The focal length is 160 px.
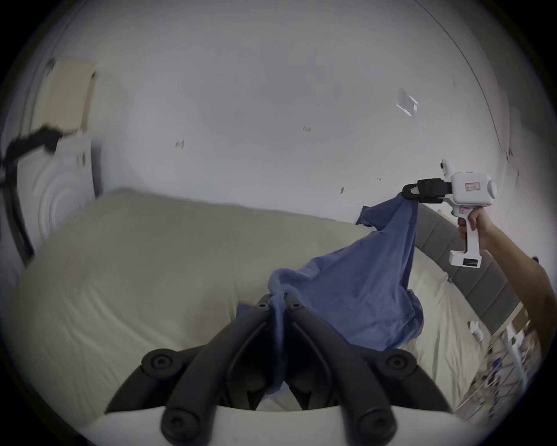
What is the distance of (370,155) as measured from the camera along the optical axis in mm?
881

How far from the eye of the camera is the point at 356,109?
2.403 feet

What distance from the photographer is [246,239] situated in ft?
2.033

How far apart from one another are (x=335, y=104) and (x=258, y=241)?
2.672 ft

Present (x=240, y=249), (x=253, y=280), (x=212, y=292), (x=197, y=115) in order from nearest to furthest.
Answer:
(x=212, y=292) → (x=253, y=280) → (x=240, y=249) → (x=197, y=115)

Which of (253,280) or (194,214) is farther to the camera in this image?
(194,214)

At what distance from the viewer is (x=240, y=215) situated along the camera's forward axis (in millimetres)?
796

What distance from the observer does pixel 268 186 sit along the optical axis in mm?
877

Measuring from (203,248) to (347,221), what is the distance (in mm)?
931

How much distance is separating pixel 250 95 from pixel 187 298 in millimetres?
862

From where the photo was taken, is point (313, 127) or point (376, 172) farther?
point (376, 172)

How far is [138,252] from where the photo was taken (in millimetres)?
402

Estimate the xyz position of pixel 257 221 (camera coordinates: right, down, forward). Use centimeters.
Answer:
(-9.9, -1.0, 77.3)

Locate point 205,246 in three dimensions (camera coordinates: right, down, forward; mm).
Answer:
(-249, 78, 527)

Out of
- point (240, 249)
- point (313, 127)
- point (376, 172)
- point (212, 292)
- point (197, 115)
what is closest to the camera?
point (212, 292)

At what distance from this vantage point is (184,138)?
0.677 meters

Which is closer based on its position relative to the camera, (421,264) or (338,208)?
(421,264)

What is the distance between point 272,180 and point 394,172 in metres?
0.877

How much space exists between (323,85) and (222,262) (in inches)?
37.66

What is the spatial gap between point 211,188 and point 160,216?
311 millimetres

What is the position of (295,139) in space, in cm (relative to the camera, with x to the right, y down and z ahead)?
(8.7, -43.8, 78.1)

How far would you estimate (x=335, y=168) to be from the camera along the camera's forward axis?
2.930 feet

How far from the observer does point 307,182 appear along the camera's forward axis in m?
0.906
